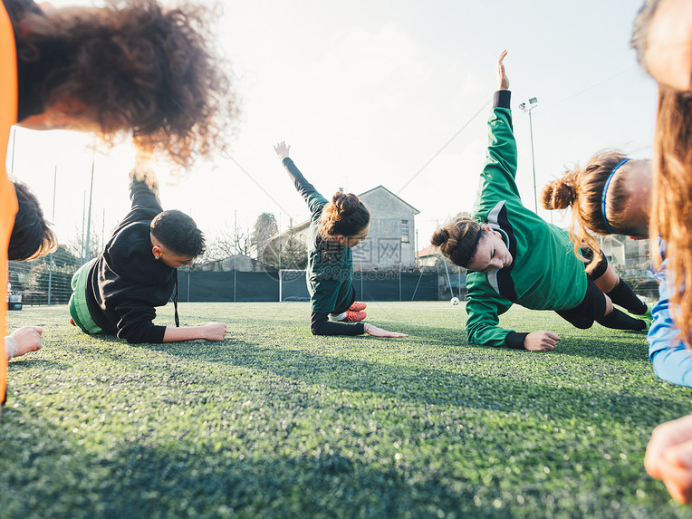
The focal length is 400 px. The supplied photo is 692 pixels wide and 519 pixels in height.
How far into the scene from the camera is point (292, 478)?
67 centimetres

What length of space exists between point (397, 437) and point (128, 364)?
4.44ft

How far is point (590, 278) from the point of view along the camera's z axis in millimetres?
2842

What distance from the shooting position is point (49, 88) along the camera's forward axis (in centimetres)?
87

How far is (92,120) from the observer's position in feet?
3.14

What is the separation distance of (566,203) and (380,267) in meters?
24.6

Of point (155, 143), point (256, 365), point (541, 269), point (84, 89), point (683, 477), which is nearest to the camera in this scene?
point (683, 477)

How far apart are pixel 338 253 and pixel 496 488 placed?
8.94 feet

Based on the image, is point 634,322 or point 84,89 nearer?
point 84,89

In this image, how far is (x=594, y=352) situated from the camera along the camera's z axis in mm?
2092

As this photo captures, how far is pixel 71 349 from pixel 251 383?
1471 mm

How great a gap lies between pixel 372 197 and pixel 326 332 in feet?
88.6

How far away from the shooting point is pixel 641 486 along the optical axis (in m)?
0.66

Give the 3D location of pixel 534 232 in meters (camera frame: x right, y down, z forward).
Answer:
(1.19, -0.17, 2.57)

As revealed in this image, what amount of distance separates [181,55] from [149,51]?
0.08 meters

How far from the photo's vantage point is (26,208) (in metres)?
2.00

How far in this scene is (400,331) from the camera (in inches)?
138

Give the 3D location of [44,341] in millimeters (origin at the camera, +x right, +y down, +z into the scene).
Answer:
(-1986, 538, 2559)

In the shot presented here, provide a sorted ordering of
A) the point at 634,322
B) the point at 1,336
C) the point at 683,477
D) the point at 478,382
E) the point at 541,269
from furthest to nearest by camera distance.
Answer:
the point at 634,322, the point at 541,269, the point at 478,382, the point at 1,336, the point at 683,477

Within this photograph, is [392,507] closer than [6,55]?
Yes

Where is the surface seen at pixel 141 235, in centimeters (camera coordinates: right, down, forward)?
(-127, -15, 244)

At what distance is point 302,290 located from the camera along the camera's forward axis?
763 inches

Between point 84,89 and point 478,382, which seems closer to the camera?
point 84,89
